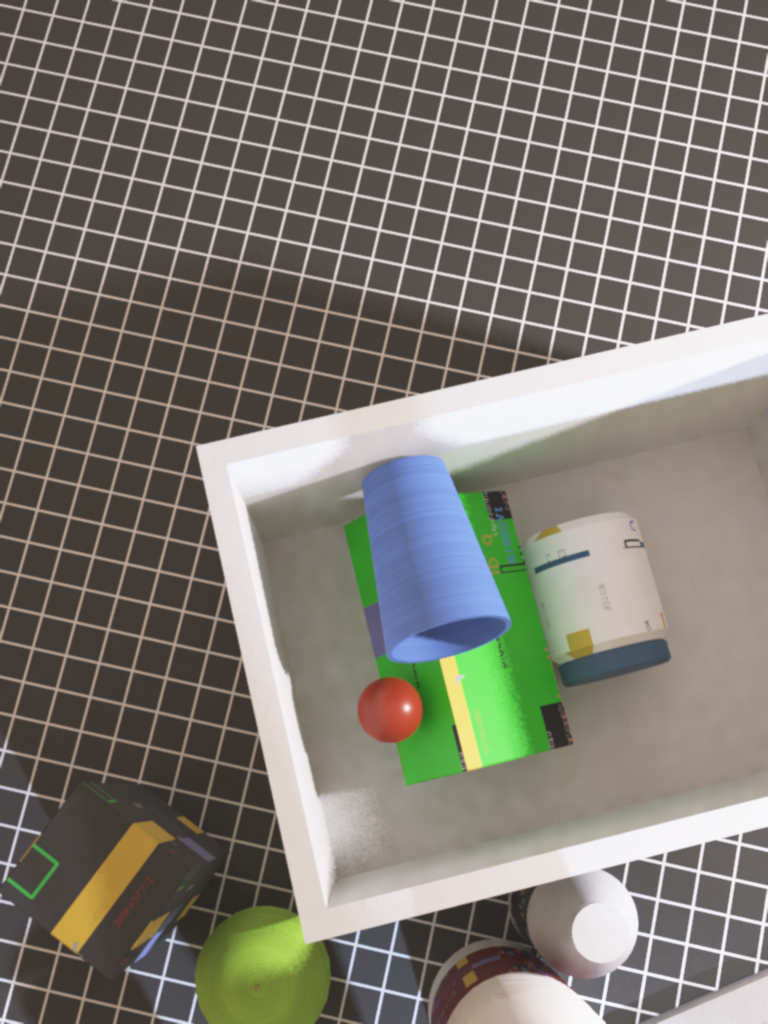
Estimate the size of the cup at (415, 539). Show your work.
True size ≈ 12.2 cm
Edges: (390, 462), (454, 655)
Size in the image = √((454 - 390)² + (655 - 462)²) = 203 px
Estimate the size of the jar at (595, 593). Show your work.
True size ≈ 10.1 cm
Edges: (575, 520), (618, 675)
Size in the image = √((618 - 575)² + (675 - 520)²) = 161 px
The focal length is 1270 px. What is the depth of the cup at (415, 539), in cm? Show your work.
Distance = focal length · true size / size in the image = 1270 · 12.2 / 203 = 76.3 cm
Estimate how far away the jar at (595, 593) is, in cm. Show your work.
Distance = focal length · true size / size in the image = 1270 · 10.1 / 161 = 79.7 cm
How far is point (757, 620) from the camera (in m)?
0.88
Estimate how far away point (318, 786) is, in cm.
85.3
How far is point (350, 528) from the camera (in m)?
0.83
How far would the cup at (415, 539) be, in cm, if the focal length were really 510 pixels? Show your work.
Distance = focal length · true size / size in the image = 510 · 12.2 / 203 = 30.7 cm
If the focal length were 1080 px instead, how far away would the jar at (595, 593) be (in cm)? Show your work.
Distance = focal length · true size / size in the image = 1080 · 10.1 / 161 = 67.8 cm
